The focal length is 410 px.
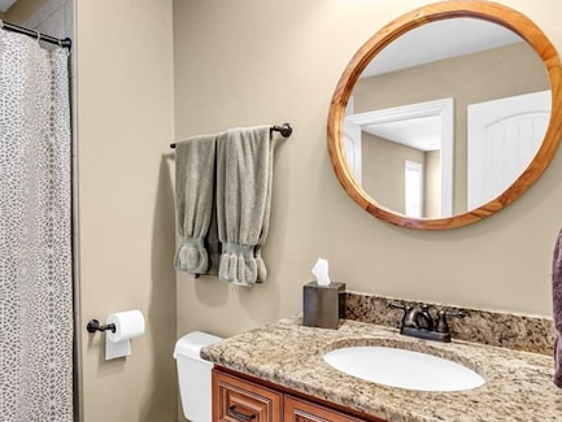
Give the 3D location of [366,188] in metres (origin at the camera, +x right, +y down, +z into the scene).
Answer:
(0.30, -0.08, 1.46)

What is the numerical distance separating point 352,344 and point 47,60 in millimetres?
1635

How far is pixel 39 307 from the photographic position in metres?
1.61

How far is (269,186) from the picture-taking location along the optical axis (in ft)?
5.44

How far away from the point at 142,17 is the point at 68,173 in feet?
2.78

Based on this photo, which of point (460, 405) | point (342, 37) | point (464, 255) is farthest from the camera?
point (342, 37)

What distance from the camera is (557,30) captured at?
45.7 inches

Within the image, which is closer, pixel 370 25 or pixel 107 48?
pixel 370 25

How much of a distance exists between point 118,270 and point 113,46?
3.34ft

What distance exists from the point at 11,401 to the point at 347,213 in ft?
4.80

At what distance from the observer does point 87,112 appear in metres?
1.76

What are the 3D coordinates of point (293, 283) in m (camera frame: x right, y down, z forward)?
(0.05, 0.29, 1.64)

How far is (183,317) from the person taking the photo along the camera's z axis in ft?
6.70

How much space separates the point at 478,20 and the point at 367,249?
0.78 m

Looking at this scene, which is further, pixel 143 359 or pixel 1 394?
pixel 143 359

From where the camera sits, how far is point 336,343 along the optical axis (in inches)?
48.6

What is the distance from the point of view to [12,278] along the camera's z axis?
1543 millimetres

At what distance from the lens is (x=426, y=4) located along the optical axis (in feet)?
4.42

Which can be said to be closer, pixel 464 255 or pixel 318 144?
pixel 464 255

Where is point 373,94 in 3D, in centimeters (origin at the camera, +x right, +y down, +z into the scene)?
(32, -41, 146)

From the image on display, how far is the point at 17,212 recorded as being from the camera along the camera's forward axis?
1.57 m

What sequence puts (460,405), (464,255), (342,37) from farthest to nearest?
(342,37) > (464,255) > (460,405)

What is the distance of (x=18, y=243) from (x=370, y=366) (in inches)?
54.5
